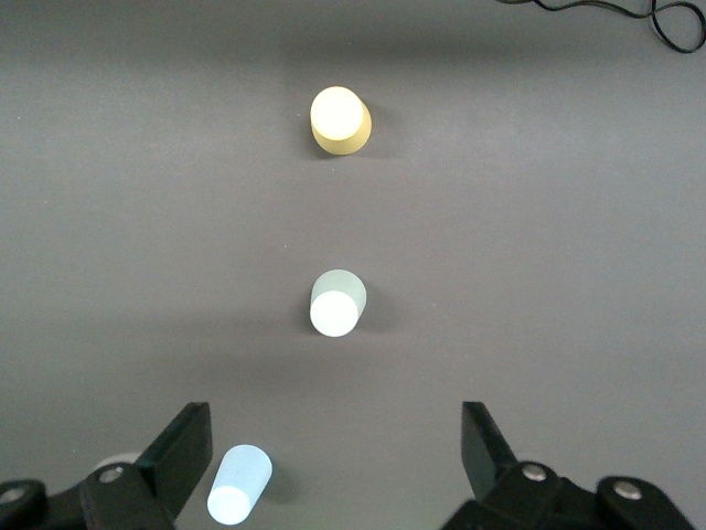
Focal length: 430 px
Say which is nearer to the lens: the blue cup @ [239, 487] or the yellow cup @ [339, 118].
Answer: The yellow cup
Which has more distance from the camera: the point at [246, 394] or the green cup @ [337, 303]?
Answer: The point at [246, 394]
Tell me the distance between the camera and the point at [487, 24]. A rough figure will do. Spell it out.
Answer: Twenty inches
